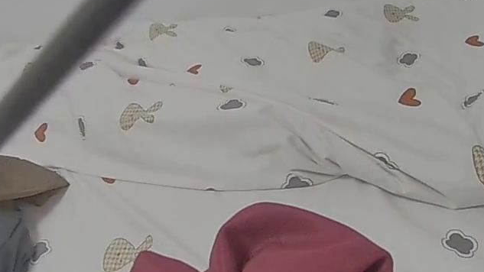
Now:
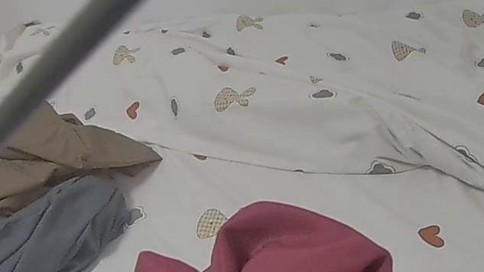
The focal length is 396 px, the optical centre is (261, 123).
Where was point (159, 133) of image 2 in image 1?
[66, 156]
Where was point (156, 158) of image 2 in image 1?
[63, 184]
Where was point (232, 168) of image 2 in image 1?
[141, 190]
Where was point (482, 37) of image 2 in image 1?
[403, 32]
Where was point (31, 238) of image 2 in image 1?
out of view
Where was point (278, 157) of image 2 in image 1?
[188, 176]
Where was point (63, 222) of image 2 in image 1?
out of view
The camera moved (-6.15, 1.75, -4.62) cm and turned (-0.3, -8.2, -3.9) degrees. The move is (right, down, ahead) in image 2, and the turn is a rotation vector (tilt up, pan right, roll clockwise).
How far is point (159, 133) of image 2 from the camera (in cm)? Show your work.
Same point in image 1: (66, 156)
Lens distortion: too large to triangulate
Depth by eye ≈ 84.2 cm
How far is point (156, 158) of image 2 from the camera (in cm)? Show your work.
Same point in image 1: (63, 184)
Lens distortion: too large to triangulate
Depth by eye ≈ 76.8 cm
